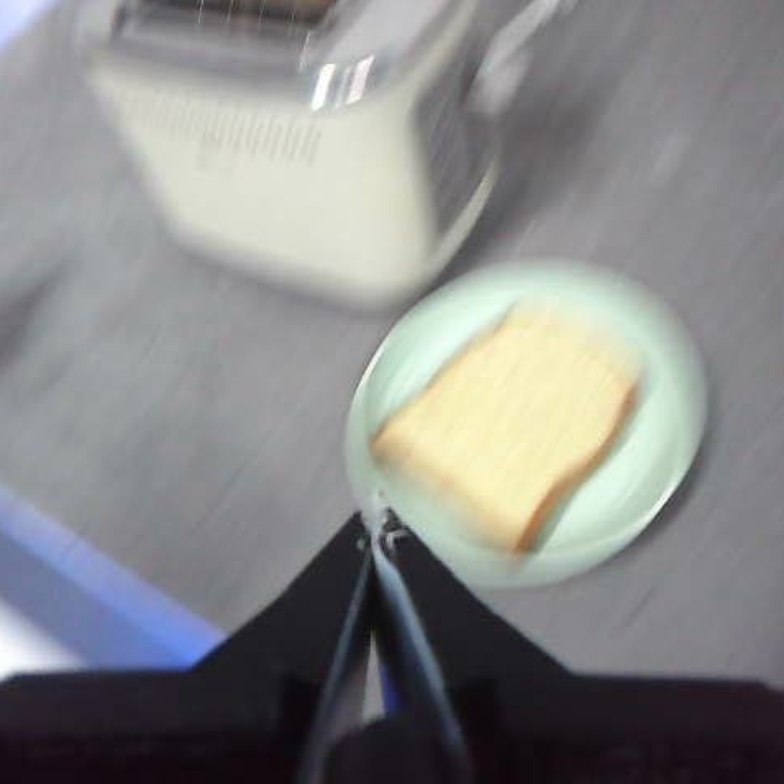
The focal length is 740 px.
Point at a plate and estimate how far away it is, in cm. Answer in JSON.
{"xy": [622, 496], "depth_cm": 41.6}
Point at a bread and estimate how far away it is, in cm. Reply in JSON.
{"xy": [524, 410], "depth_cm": 44.0}
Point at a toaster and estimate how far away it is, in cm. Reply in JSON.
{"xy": [309, 136], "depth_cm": 40.7}
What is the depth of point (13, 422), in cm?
54.4
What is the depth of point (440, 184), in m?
0.460
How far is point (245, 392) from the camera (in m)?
0.513
